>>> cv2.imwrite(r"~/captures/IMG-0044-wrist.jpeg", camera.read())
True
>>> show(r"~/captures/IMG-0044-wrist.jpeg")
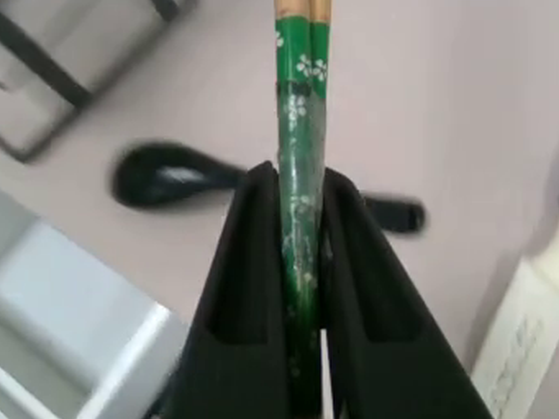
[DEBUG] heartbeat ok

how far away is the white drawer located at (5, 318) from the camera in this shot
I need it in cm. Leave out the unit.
71.4
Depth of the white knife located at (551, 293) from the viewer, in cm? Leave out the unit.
24.1
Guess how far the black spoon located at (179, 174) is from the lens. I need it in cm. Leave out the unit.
26.4
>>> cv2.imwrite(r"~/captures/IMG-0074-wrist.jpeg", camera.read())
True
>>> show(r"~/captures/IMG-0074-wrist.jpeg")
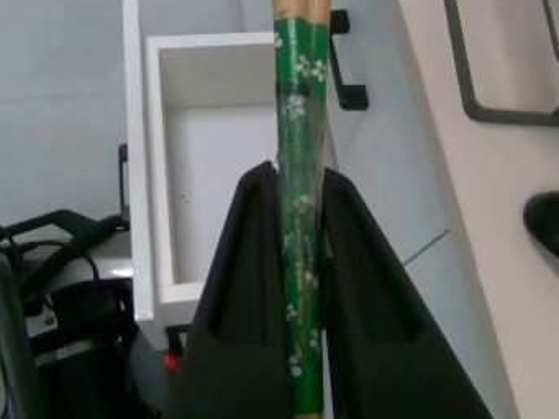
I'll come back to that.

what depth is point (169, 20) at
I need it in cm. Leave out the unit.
121.4
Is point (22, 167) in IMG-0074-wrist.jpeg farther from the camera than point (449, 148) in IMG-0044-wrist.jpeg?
Yes
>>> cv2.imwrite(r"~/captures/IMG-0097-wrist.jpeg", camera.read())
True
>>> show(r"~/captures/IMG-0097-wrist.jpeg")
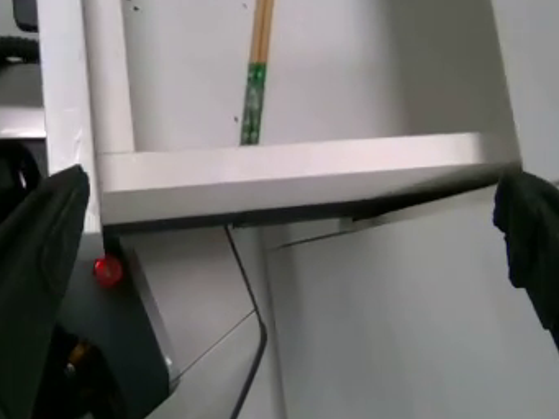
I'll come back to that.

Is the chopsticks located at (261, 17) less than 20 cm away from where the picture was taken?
No
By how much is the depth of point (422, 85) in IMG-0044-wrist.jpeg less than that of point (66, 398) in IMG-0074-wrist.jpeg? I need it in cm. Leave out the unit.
47.1
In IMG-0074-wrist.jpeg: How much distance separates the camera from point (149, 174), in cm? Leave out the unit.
56.0
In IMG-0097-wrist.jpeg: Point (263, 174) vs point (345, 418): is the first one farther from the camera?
No
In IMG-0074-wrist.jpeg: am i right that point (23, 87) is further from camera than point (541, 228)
Yes
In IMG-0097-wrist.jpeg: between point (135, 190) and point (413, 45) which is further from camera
point (413, 45)
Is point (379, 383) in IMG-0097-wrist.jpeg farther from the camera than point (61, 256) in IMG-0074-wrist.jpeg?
No
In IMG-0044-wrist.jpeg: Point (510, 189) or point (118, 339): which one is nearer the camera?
point (510, 189)
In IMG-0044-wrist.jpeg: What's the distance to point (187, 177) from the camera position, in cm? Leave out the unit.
26.3
